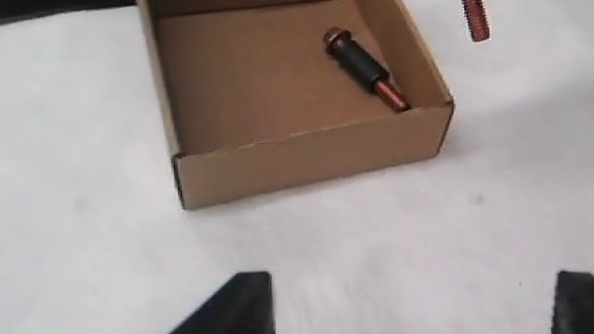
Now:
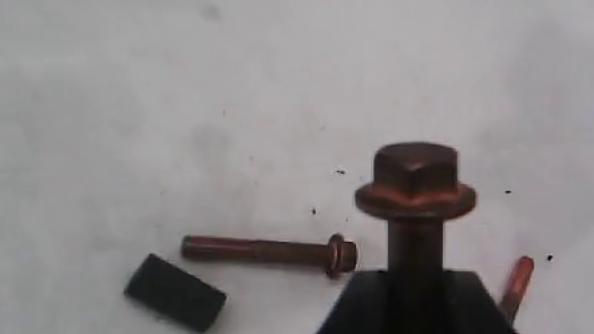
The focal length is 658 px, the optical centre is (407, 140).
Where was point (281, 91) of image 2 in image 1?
[554, 248]
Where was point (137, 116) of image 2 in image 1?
[458, 308]
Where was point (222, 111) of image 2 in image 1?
[516, 282]
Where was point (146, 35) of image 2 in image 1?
[439, 236]
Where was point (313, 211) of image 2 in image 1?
out of view
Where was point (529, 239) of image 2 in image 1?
out of view
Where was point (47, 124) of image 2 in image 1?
out of view
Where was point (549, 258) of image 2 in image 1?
out of view
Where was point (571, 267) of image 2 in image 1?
out of view
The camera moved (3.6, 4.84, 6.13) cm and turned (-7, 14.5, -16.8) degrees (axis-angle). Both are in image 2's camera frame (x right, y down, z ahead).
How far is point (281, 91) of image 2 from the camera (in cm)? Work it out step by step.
In image 1: (554, 248)
Lens distortion: small
Without the rotation = (554, 248) rotated by (7, -14.5, 16.8) degrees = (362, 179)
Disparity in y = 179 - 91 = 88 px
Pixels from centre = 179 - 140 = 39 px
Depth = (focal length * move down - pixels from centre * move ahead) / disparity = (658 * 4.84 - 39 * 6.13) / 88 = (3184.72 - 239.07) / 88 = 2945.65 / 88 = 33.5 cm
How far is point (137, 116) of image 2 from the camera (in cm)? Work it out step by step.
In image 1: (458, 308)
Lens distortion: small
Without the rotation = (458, 308) rotated by (7, -14.5, 16.8) degrees = (254, 211)
Disparity in x = 254 - 137 = 117 px
Pixels from centre = 254 - 407 = -153 px
Depth = (focal length * move right - pixels from centre * move ahead) / disparity = (658 * 3.6 - (-153) * 6.13) / 117 = (2368.8 - (-937.89)) / 117 = 3306.69 / 117 = 28.3 cm
